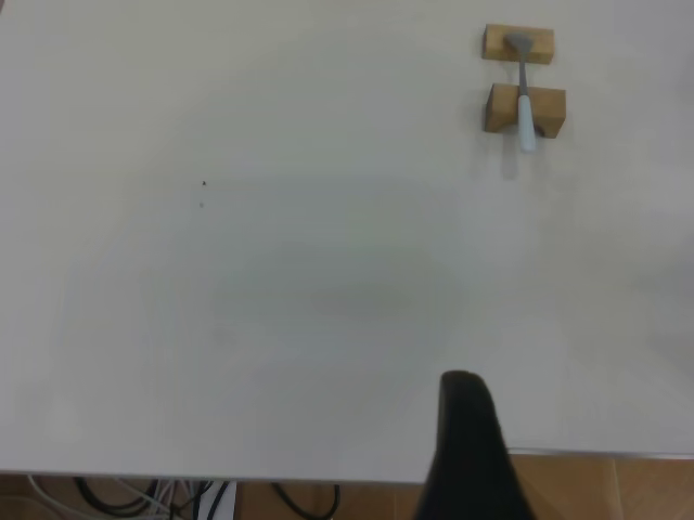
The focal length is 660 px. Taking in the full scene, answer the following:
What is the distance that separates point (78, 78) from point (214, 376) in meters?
0.309

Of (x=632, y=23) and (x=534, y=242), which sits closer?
(x=534, y=242)

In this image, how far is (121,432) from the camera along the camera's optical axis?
0.469 metres

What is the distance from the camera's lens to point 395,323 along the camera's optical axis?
505 mm

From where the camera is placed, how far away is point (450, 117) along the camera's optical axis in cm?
58.6

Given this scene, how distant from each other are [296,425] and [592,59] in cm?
42.3

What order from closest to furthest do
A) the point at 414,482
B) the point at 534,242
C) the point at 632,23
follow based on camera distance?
1. the point at 414,482
2. the point at 534,242
3. the point at 632,23

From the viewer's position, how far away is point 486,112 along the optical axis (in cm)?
58.3

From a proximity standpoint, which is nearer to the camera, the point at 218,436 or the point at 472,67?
the point at 218,436

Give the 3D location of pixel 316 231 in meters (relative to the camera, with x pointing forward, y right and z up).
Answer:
(0.538, -0.030, 0.030)

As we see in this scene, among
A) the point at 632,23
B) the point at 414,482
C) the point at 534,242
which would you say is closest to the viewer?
the point at 414,482

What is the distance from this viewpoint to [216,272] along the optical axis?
0.522 m

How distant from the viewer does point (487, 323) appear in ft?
1.659

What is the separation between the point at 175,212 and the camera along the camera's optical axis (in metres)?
0.543

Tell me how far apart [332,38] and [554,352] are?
34.9 centimetres

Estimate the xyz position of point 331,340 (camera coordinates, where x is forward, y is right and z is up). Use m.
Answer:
(0.499, -0.017, -0.055)

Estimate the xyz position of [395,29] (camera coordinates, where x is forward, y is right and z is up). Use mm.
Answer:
(627, 39, 224)

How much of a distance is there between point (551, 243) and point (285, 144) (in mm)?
237

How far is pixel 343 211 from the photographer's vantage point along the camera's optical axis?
545 millimetres

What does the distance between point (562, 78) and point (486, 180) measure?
0.132 meters

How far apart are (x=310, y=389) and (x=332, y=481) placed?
6.6cm

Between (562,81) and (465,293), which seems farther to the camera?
(562,81)

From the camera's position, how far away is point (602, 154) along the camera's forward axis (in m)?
0.571
